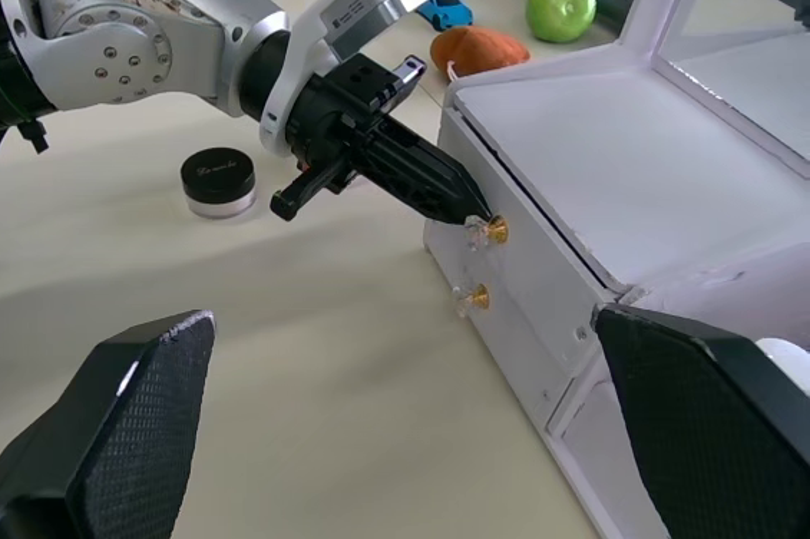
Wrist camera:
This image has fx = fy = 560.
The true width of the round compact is 5.0 cm.
